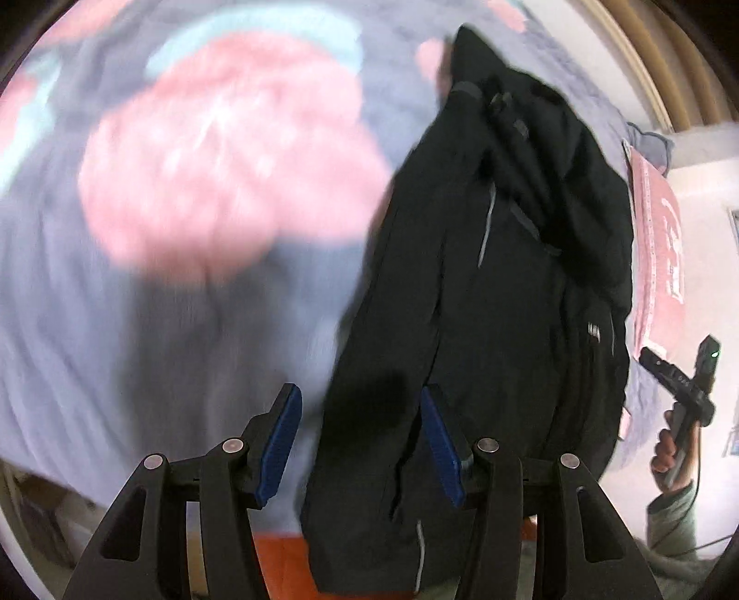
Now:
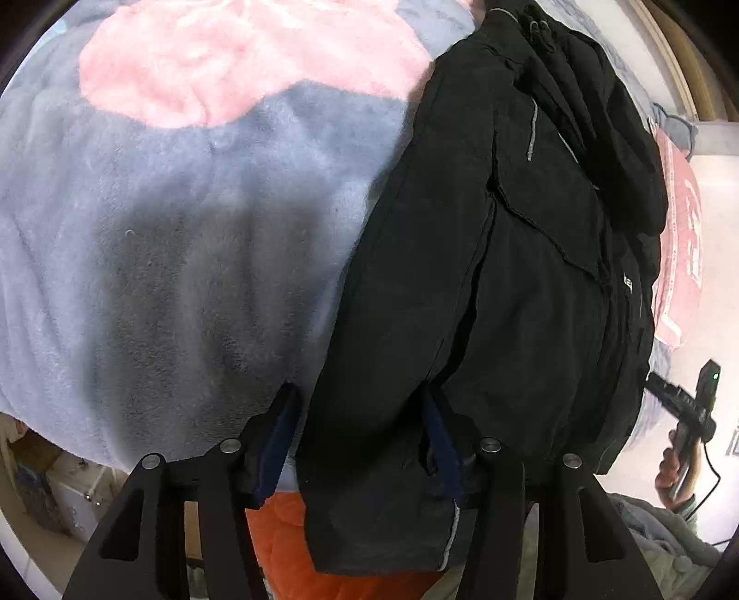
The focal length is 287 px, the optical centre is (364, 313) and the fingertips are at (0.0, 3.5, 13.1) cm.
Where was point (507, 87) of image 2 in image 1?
[462, 193]
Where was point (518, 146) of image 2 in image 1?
[469, 256]
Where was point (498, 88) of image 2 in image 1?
[452, 202]
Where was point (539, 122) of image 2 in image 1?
[495, 213]
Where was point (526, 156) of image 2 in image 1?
[477, 262]
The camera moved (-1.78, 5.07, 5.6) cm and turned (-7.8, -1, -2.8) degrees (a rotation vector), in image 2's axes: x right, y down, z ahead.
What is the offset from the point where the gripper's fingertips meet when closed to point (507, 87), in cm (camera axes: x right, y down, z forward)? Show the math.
Match in image 1: (462, 193)
Lens distortion: too large to triangulate
Depth ≈ 15.2 cm
Right of the camera ≈ 11.3 cm
Down from the camera ≈ -17.8 cm
Offset = (right, down, depth) - fingertips = (11.3, -17.8, 15.2) - (0.0, 3.5, 13.1) = (11.3, -21.3, 2.1) cm
Between the fingers? no
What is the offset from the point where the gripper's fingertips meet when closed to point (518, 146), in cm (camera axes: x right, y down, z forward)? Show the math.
Match in image 1: (469, 256)
Lens distortion: too large to triangulate
Depth ≈ 15.4 cm
Right of the camera ≈ 10.8 cm
Down from the camera ≈ -11.7 cm
Offset = (right, down, depth) - fingertips = (10.8, -11.7, 15.4) - (0.0, 3.5, 13.1) = (10.8, -15.2, 2.3) cm
Between the fingers? no
